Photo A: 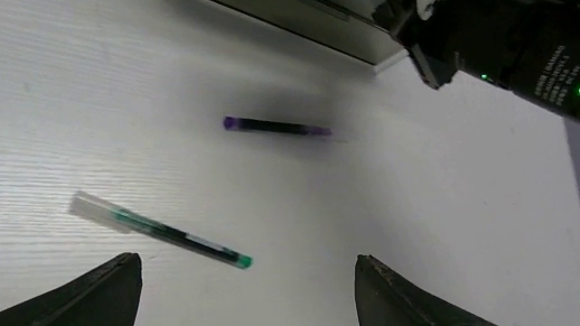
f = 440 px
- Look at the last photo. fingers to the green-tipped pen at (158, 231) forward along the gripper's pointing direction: 0.112 meters
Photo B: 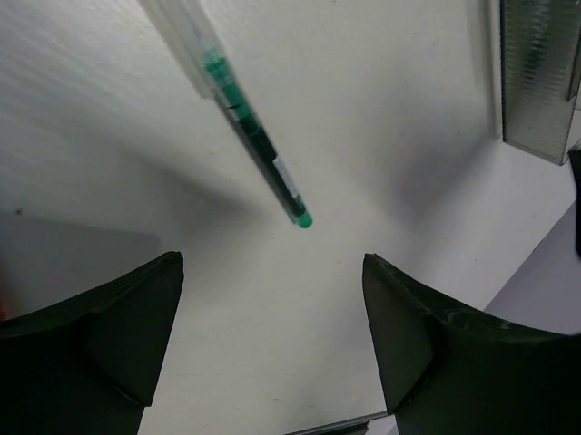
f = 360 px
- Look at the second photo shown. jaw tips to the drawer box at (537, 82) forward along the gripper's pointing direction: 0.141 meters
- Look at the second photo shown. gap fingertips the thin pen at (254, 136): 0.056 meters
